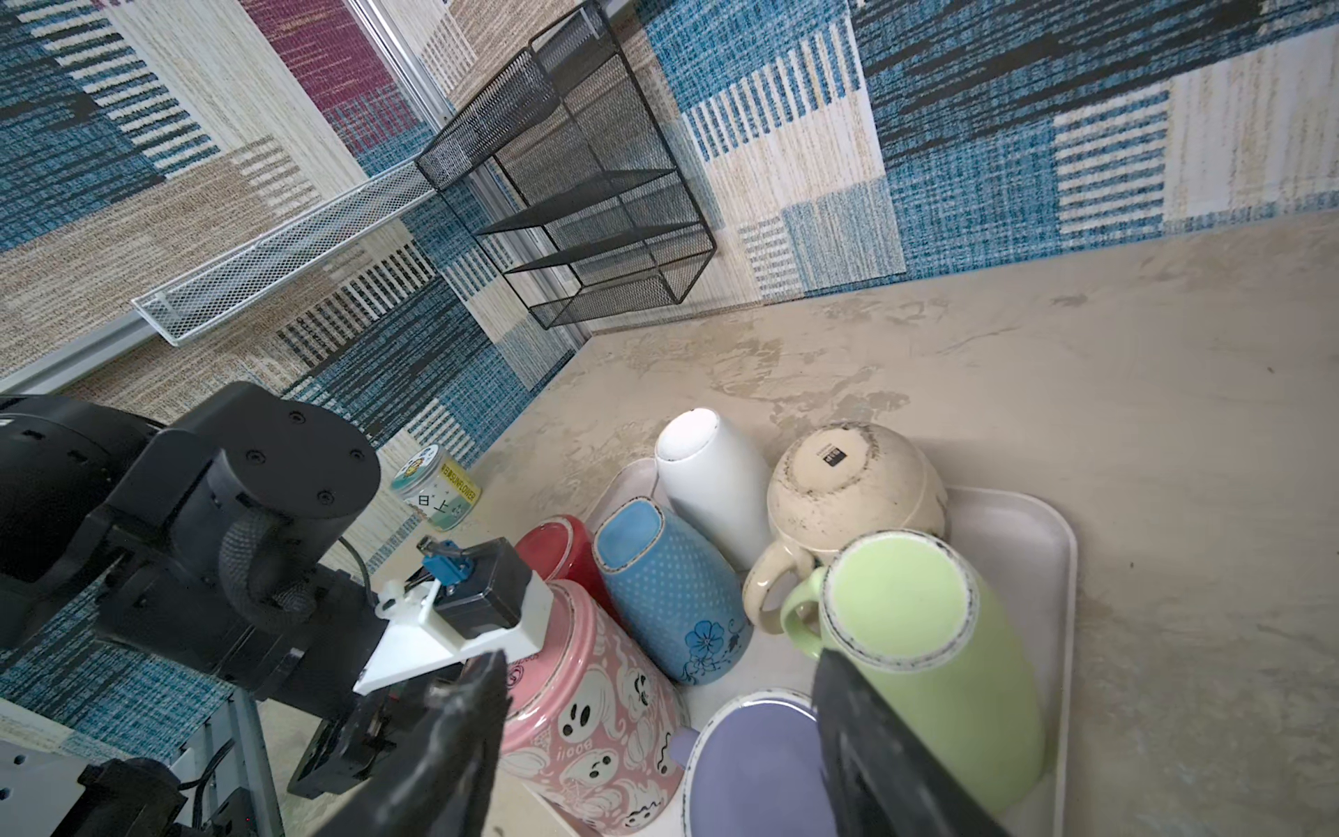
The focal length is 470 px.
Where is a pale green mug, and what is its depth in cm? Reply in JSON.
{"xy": [909, 608], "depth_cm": 18.2}
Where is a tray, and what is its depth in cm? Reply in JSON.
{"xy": [1015, 538], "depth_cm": 28.0}
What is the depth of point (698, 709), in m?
0.304
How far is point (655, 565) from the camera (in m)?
0.277
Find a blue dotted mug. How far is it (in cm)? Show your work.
Pixel: (671, 582)
Edges: (608, 518), (735, 662)
Size in pixels = sqrt((735 - 608)**2 + (662 - 518)**2) = 192 px
Actual size ~ 12.0 cm
Distance = focal length * actual size / size in pixels = 470 * 12.0 / 192 = 29.4 cm
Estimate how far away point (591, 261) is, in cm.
82.5
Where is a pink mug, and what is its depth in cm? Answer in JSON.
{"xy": [597, 716], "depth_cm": 23.7}
